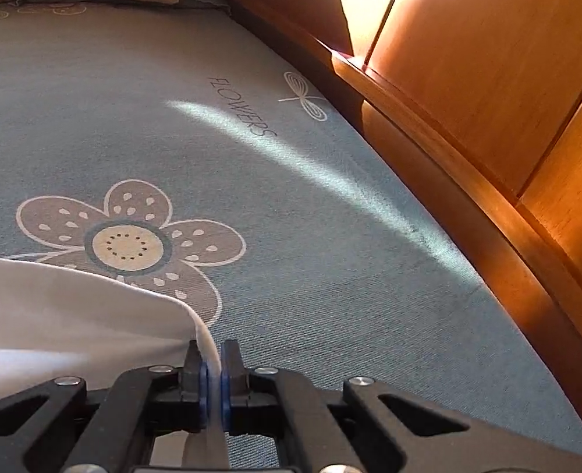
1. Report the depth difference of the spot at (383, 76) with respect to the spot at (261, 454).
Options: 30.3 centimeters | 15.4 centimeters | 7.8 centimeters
30.3 centimeters
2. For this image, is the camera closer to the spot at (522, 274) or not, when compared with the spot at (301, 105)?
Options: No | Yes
Yes
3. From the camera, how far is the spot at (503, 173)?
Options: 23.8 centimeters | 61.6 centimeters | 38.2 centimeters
38.2 centimeters
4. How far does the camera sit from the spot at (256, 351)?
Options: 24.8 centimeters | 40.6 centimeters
24.8 centimeters
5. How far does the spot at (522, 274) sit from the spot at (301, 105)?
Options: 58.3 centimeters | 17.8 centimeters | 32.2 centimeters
32.2 centimeters
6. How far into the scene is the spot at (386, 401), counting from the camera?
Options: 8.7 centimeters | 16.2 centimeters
8.7 centimeters
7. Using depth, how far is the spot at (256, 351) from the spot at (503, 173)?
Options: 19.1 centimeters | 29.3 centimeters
29.3 centimeters
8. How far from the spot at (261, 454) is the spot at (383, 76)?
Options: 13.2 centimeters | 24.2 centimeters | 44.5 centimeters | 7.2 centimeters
44.5 centimeters
